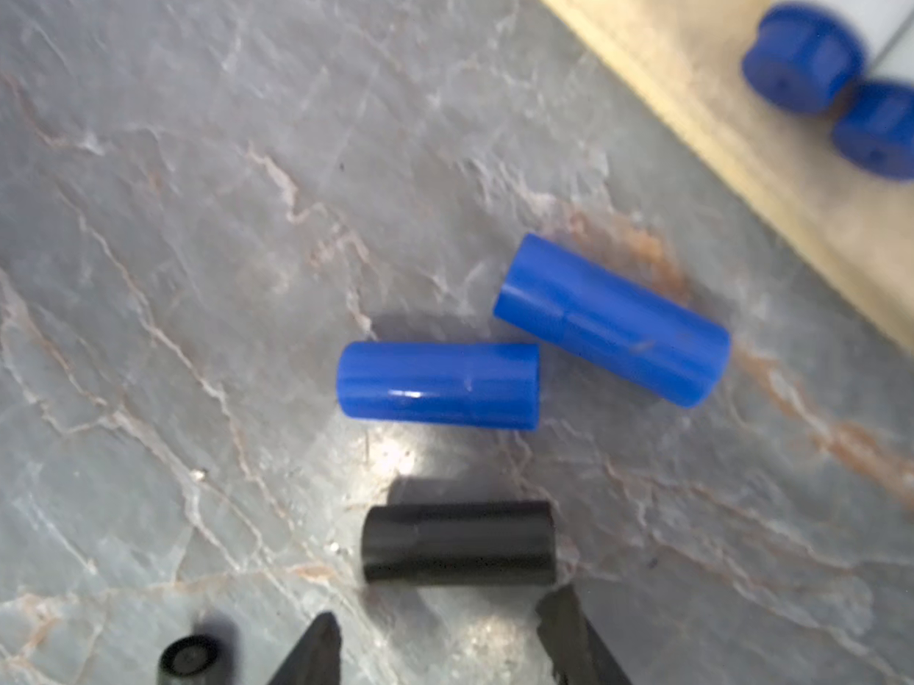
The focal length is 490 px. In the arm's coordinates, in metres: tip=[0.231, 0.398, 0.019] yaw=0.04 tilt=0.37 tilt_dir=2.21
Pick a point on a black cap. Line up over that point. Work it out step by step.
Black cap: at (459, 542)
Spot straight below the gripper: (451, 617)
Error right in the picture ≈ 0.003 m
Error up in the picture ≈ 0.020 m
Picture right, in the arm's axes = (cos(yaw), sin(yaw)) = (cos(0.04), sin(0.04)) = (0.999, 0.040)
Picture up, in the arm's axes = (-sin(yaw), cos(yaw)) = (-0.040, 0.999)
Move = error right × picture right + error up × picture up = 0.003 × (0.999, 0.040) + 0.020 × (-0.040, 0.999) = (0.002, 0.020) m
Target = tip + move = (0.231, 0.398) + (0.002, 0.020) = (0.233, 0.418) m
Length of the move = √(0.002² + 0.020²) = 0.02010 m
Lined up already (within 0.02 m)? 0.02010 ≥ 0.02, so no
